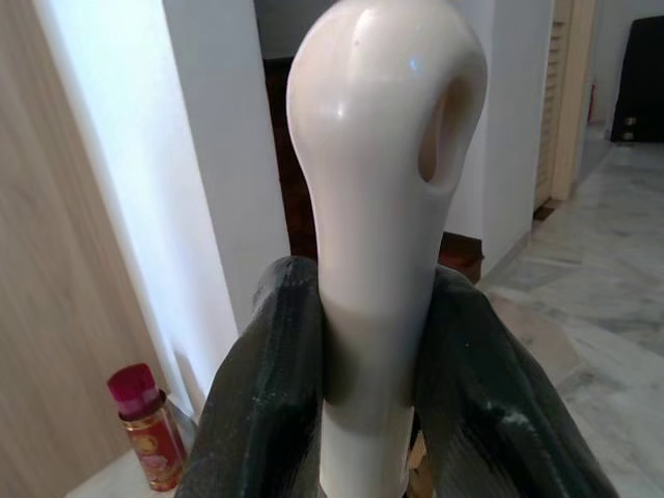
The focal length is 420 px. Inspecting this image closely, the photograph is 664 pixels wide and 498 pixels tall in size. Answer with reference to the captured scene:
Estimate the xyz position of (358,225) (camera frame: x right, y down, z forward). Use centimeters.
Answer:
(0.4, -0.3, 6.3)

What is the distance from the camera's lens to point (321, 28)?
63mm

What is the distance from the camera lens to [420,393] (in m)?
0.08

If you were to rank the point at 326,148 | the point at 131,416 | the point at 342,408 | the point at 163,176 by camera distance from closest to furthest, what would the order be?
the point at 326,148
the point at 342,408
the point at 163,176
the point at 131,416

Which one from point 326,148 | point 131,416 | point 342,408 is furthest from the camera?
point 131,416

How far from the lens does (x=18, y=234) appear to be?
86.6cm

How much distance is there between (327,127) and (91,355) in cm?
114.8

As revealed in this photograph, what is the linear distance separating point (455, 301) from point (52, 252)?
1.05m

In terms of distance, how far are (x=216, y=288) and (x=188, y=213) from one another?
13.8 centimetres

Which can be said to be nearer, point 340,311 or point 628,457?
point 340,311

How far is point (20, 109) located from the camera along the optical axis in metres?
0.84

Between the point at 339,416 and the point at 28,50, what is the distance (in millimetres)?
1045

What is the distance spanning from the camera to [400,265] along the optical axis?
0.216 feet

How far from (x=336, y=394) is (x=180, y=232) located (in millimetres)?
735

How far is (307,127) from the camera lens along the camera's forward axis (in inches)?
2.41

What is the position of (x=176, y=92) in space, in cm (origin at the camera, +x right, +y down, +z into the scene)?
(-21.8, -21.4, 58.8)

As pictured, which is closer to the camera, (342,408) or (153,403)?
(342,408)

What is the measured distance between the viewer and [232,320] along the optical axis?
736 millimetres

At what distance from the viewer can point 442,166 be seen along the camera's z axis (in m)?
0.06

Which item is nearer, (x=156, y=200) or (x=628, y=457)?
(x=156, y=200)

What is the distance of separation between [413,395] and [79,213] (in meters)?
1.04

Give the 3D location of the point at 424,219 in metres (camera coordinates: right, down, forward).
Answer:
(0.014, -0.004, 0.064)

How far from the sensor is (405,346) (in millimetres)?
75
